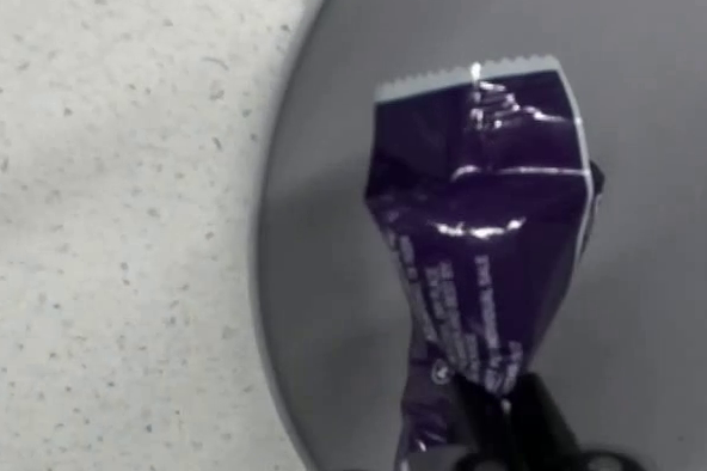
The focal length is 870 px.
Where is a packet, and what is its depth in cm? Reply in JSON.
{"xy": [483, 188], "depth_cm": 13.6}
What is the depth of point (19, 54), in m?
0.214
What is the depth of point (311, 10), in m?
0.190
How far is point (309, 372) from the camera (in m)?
0.239
